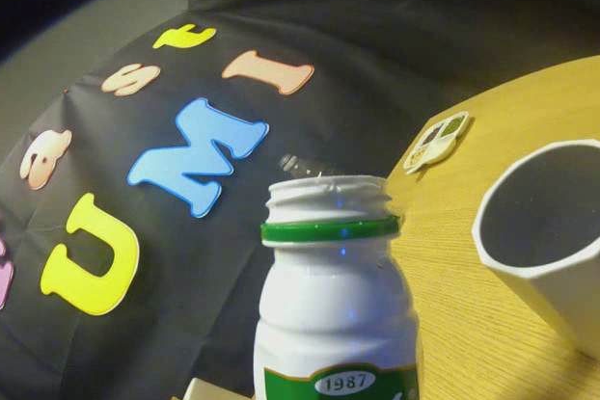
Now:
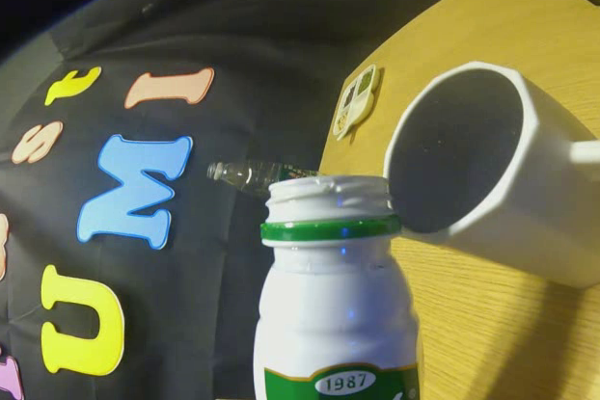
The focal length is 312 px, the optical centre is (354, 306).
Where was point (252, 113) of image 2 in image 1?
[336, 120]
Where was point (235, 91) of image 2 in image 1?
[324, 95]
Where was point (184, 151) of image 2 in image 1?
[257, 136]
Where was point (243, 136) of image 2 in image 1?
[316, 140]
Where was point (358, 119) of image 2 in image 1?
[433, 159]
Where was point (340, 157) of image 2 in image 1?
[404, 190]
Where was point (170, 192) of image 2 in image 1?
[229, 169]
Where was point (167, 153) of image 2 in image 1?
[241, 132]
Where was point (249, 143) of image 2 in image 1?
[319, 149]
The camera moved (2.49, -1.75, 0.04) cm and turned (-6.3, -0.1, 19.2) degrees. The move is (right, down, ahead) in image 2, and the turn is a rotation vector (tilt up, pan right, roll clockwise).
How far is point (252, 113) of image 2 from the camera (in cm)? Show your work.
Match in image 1: (336, 120)
Lens distortion: too large to triangulate
Estimated depth ≈ 68.4 cm
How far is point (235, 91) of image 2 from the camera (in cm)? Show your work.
Match in image 1: (324, 95)
Lens distortion: too large to triangulate
Estimated depth ≈ 64.8 cm
